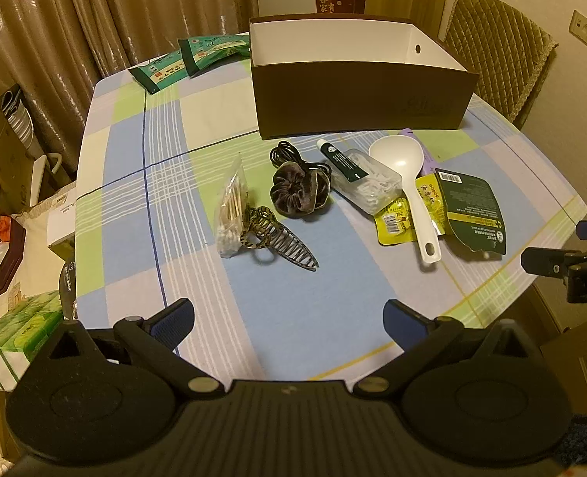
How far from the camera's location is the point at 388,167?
0.32 meters

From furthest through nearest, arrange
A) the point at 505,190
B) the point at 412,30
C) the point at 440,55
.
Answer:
the point at 412,30 → the point at 440,55 → the point at 505,190

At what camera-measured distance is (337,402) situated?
0.06m

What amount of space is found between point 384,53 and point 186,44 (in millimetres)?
451

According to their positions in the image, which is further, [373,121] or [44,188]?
[44,188]

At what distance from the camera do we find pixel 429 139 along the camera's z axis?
0.40m

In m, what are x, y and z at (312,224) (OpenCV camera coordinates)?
(0.021, -0.016, 0.324)

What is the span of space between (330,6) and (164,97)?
0.46 meters

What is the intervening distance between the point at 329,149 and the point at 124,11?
1.41 metres

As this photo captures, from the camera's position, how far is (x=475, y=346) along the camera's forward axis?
76 mm

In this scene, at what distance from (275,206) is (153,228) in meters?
0.15

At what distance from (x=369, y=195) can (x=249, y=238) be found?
0.13m

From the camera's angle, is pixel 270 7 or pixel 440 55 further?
pixel 270 7

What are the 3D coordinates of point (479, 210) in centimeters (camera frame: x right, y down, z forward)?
(21.6, -3.1, 28.7)

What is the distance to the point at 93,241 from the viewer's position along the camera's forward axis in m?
0.32

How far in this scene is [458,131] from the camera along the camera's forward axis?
0.42 m

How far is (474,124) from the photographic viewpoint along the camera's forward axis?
43.1 centimetres

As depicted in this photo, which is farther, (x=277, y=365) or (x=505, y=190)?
(x=505, y=190)

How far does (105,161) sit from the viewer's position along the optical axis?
39.4cm

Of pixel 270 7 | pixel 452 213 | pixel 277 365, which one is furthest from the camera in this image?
pixel 270 7

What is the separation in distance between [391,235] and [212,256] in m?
0.20

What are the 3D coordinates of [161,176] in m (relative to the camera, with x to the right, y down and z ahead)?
(-0.186, -0.087, 0.373)

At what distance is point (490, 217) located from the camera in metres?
0.28
